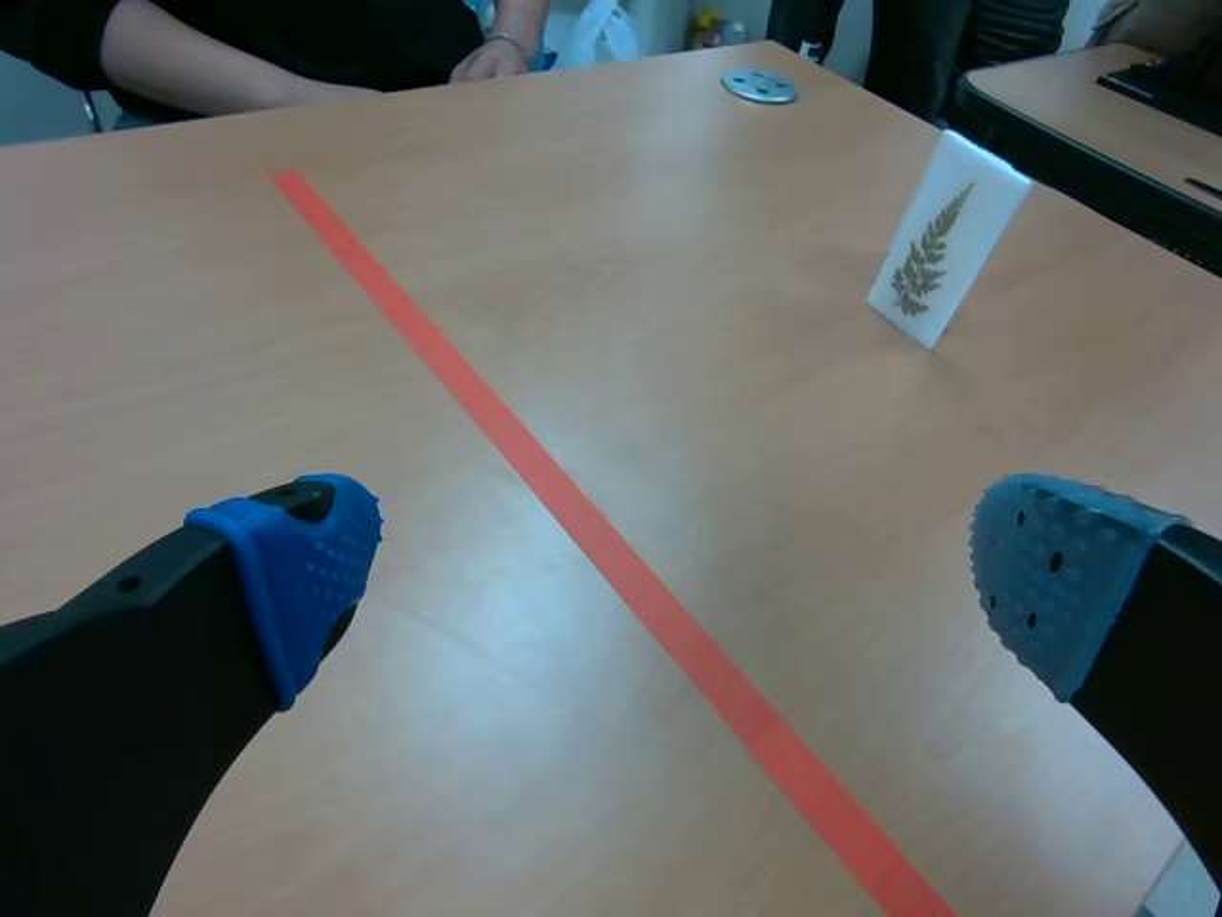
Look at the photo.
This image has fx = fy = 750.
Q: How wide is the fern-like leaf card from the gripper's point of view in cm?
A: 5.9 cm
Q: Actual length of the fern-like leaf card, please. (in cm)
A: 11.0 cm
